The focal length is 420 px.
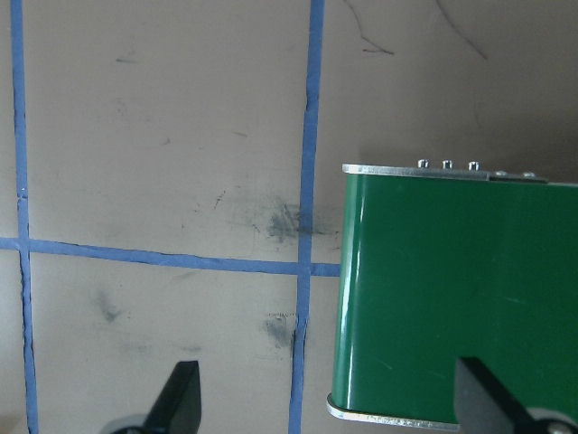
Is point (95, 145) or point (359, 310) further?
point (95, 145)

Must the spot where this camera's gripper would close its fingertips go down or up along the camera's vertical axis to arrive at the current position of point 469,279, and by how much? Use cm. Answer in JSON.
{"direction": "up", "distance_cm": 2.1}

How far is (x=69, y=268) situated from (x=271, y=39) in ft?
0.83

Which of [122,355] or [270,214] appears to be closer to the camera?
[270,214]

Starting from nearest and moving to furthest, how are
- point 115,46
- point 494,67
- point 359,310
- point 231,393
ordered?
point 359,310
point 494,67
point 115,46
point 231,393

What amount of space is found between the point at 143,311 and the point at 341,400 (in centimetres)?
18.4

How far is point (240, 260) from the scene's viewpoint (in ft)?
1.10

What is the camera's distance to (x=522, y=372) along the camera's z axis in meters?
0.25

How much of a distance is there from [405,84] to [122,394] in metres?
0.35

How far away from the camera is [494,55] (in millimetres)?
293

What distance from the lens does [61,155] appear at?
1.125ft

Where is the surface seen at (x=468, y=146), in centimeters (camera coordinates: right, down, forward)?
(12.7, -5.0, 30.3)

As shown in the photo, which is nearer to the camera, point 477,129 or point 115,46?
point 477,129

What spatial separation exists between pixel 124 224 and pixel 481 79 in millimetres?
296

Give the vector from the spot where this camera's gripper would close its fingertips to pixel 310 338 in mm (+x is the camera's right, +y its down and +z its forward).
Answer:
(2, 40, 177)

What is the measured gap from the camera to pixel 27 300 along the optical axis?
0.37 metres

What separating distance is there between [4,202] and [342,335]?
0.30 m

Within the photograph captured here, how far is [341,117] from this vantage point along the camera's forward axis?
0.31m

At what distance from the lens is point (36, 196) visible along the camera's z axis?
35.1 cm

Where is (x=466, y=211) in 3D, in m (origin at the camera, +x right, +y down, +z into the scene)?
(0.100, -0.003, 0.241)

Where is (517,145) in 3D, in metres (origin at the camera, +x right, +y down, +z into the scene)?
(0.161, -0.051, 0.299)

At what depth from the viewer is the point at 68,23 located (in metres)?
0.33

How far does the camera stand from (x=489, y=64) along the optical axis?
0.29 metres

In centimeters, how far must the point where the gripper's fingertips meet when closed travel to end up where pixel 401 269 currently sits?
10.7

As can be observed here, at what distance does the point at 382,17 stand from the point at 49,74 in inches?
10.40

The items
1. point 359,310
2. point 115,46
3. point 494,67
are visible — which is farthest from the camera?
point 115,46

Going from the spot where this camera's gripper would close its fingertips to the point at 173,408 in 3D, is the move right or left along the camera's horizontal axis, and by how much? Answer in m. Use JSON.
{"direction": "left", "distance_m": 0.045}
